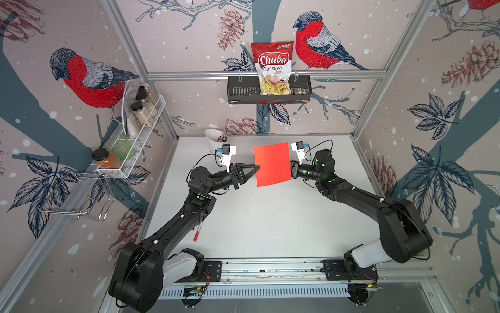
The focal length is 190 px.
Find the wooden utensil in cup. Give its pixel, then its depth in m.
(221, 138), 1.109 m
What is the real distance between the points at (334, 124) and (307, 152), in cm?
60.3
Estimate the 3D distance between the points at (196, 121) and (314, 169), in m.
0.820
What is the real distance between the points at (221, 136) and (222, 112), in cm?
16.1
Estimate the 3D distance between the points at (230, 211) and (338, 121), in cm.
87.3
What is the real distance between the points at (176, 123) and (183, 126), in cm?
4.7
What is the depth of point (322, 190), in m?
0.667
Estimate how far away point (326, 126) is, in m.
1.254
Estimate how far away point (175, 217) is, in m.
0.527
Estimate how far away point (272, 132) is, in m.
1.269
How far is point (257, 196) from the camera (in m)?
0.962
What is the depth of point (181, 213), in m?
0.543
